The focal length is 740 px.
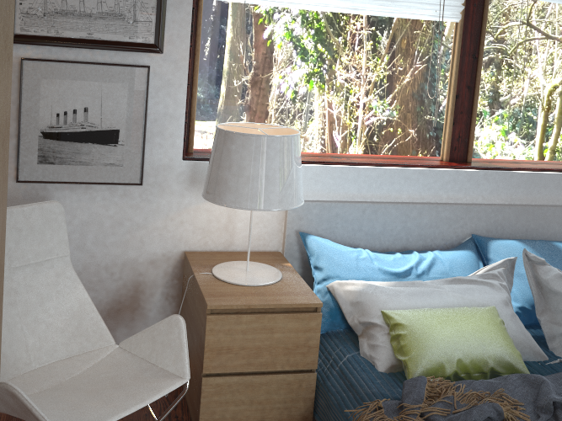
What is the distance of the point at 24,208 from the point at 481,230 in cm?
208

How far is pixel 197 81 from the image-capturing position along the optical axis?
317cm

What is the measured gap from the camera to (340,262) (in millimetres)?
3120

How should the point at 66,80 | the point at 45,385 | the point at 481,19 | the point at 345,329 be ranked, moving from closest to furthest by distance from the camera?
the point at 45,385, the point at 66,80, the point at 345,329, the point at 481,19

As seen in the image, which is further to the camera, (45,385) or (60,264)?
(60,264)

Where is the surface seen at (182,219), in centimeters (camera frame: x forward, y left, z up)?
(319, 42, -3)

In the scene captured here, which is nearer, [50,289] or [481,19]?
[50,289]

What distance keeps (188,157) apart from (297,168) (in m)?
0.58

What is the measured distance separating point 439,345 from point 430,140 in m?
1.20

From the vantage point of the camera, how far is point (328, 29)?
3283 millimetres

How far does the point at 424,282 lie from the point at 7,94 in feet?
6.55

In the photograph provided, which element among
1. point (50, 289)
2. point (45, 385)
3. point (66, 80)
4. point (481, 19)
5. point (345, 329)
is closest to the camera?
point (45, 385)

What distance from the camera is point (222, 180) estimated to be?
9.03 feet

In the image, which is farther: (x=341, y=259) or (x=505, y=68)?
(x=505, y=68)

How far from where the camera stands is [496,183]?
355 centimetres

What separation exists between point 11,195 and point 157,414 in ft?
3.40

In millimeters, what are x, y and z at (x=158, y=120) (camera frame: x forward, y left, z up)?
(3052, 512, 376)

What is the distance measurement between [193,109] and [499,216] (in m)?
1.54

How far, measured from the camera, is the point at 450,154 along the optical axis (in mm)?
3593

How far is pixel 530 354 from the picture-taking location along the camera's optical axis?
9.65 feet

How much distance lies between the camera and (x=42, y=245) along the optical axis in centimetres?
268

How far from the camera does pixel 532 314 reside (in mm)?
3287

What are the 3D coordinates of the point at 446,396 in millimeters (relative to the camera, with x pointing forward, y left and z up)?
(2452, -525, -583)
